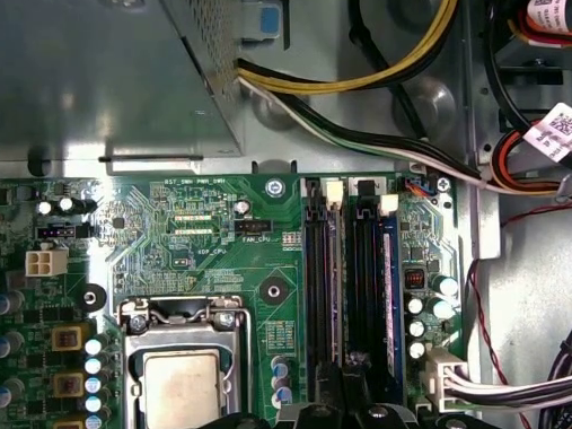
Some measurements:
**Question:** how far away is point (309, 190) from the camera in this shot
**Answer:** ~7.4 inches

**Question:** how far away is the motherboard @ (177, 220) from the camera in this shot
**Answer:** ~7.4 inches

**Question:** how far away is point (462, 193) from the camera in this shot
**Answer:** ~7.8 inches

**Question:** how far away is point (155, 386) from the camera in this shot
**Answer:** ~7.1 inches

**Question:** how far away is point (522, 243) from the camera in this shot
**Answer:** ~8.1 inches

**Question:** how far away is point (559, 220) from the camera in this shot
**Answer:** ~8.1 inches

